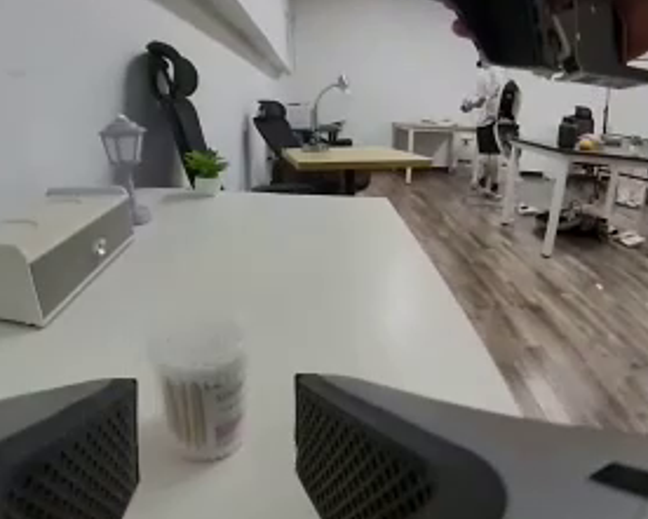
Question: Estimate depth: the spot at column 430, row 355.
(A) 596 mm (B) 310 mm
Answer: B

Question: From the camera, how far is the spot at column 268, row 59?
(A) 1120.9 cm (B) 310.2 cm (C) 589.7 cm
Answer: B

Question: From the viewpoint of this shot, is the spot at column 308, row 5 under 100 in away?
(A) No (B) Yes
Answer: A

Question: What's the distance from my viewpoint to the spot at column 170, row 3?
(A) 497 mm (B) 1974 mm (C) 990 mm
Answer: C

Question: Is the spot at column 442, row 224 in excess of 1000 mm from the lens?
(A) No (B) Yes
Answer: B

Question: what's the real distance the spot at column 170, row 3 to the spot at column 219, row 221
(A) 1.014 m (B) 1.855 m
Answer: A

